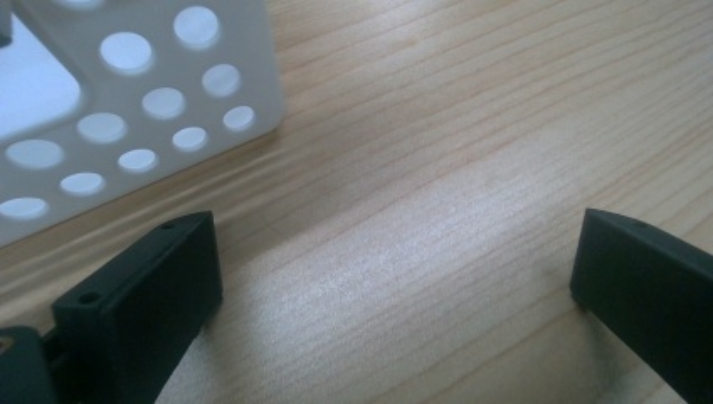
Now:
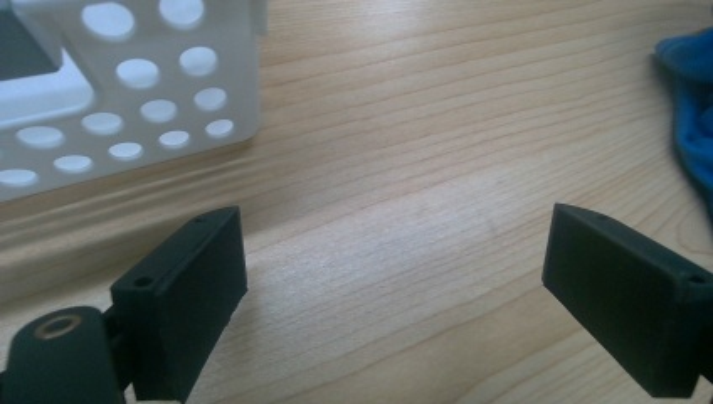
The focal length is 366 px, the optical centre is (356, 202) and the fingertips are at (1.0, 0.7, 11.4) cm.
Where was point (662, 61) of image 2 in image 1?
out of view
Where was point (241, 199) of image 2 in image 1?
[276, 198]
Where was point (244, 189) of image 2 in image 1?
[278, 187]
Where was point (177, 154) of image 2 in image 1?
[197, 157]
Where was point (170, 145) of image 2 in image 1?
[187, 147]
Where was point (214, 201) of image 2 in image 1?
[244, 205]
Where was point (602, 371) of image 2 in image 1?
out of view
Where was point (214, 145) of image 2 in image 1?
[237, 141]
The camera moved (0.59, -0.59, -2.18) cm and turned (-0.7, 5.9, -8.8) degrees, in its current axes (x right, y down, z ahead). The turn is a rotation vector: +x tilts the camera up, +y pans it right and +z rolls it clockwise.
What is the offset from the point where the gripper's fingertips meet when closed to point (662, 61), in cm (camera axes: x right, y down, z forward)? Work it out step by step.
In image 1: out of view, so can't triangulate
Depth: about 18.5 cm
Right of the camera: about 15.6 cm
Down from the camera: about -7.2 cm
Offset = (right, down, depth) - fingertips = (15.6, -7.2, 18.5) - (1.0, 0.7, 11.4) = (14.6, -7.9, 7.1) cm
Between the fingers? no
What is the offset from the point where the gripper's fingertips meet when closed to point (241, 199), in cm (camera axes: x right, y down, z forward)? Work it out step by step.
In image 1: (276, 198)
Lens distortion: small
Without the rotation = (276, 198) rotated by (0.7, -5.9, 8.8) degrees = (238, 178)
Parallax in y = 178 - 199 = -21 px
Pixels from centre = 178 - 202 = -24 px
Depth = (focal length * move down - pixels from centre * move ahead) / parallax = (366 * (-0.59) - (-24) * (-2.18)) / (-21) = (-215.94 - 52.32) / (-21) = -268.26 / (-21) = 12.8 cm
Right of the camera = (x - centre x) * depth / focal length = (241 - 356) * 12.8 / 366 = -4.0 cm
Down from the camera = (y - centre y) * depth / focal length = (199 - 202) * 12.8 / 366 = -0.1 cm
Offset = (right, down, depth) - fingertips = (-4.0, -0.1, 12.8) - (1.0, 0.7, 11.4) = (-5.0, -0.8, 1.4) cm
Between the fingers? no
